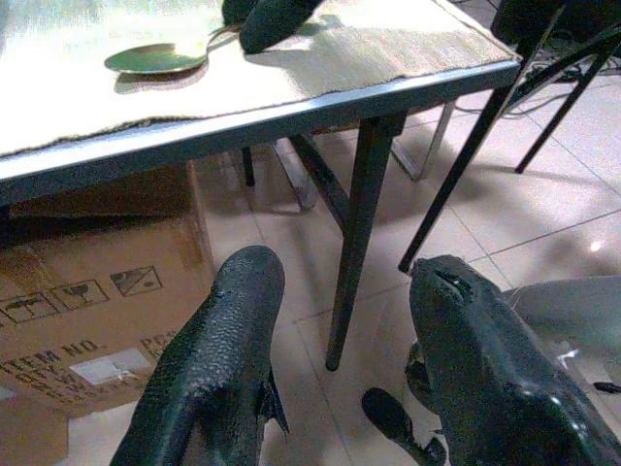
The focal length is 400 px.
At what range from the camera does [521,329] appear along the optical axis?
2.58 inches

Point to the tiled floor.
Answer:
[544,214]

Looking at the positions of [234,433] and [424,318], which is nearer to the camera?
[234,433]

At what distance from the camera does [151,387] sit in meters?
0.061

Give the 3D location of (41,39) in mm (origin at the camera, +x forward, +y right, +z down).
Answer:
(263, -180, -131)

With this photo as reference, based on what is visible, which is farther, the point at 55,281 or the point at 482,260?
the point at 482,260

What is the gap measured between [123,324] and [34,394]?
242 mm

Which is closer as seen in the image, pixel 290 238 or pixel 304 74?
pixel 304 74

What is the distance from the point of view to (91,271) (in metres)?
0.437

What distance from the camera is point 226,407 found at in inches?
2.31

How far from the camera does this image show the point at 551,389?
56 millimetres

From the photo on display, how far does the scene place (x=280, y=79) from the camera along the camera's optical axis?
24.8cm

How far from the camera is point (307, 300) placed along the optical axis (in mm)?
950

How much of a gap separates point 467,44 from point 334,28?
0.318ft

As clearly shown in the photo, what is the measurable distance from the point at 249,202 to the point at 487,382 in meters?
1.100

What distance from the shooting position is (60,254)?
0.409m

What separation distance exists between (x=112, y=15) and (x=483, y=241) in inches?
42.21

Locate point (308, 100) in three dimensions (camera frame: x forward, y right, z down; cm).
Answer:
(23.8, -0.2, -8.1)
